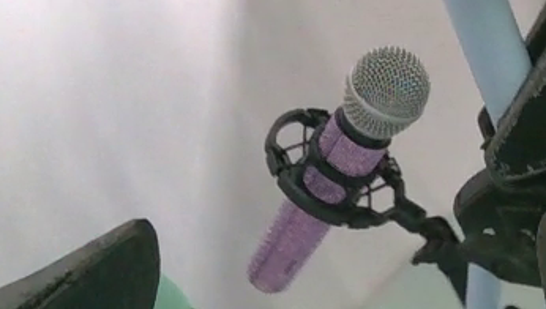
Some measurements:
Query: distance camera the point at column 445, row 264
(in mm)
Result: 443 mm or so.
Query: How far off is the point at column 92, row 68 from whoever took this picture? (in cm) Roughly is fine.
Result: It's about 63 cm away.
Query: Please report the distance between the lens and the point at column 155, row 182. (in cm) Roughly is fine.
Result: Estimated at 66 cm.
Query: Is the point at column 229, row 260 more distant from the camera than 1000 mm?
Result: No
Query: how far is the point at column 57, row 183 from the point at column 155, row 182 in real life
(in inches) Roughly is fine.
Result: Somewhere around 3 in.
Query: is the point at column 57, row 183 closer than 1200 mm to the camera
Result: Yes
